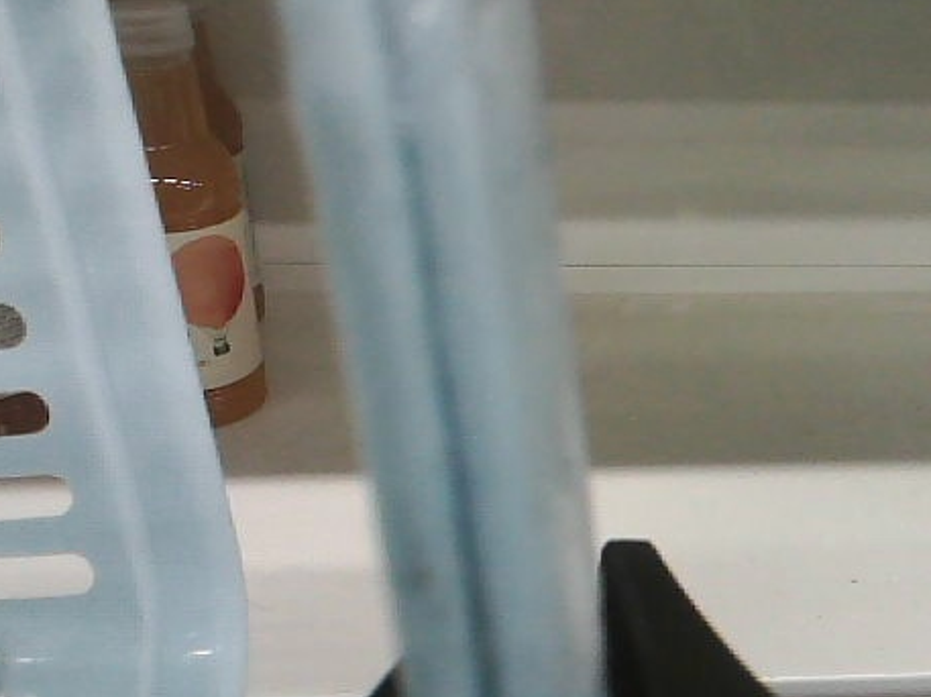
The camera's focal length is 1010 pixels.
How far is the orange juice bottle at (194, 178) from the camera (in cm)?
48.1
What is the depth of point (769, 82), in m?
0.603
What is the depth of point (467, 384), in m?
0.063
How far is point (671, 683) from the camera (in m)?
0.080
